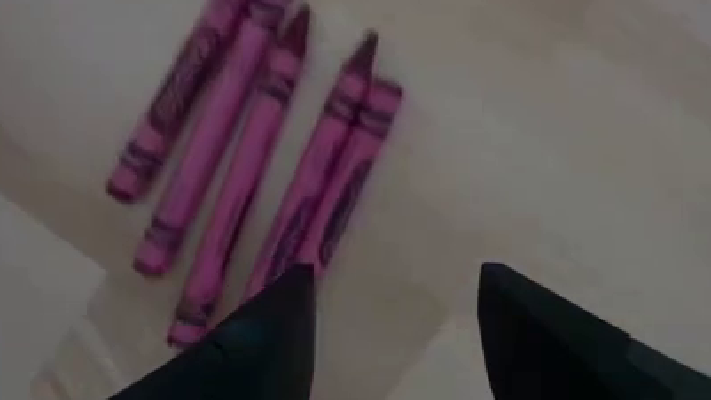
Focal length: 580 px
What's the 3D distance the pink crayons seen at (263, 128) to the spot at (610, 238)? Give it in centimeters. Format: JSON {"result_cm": 9.3}
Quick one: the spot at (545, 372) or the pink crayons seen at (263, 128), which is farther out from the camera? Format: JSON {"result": "pink crayons seen at (263, 128)"}
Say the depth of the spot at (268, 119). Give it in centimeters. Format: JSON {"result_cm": 14.3}
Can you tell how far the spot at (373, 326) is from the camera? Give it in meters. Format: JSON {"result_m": 0.151}
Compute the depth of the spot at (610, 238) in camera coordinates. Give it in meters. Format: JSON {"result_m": 0.147}
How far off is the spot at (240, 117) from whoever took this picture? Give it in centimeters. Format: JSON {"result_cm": 14.7}
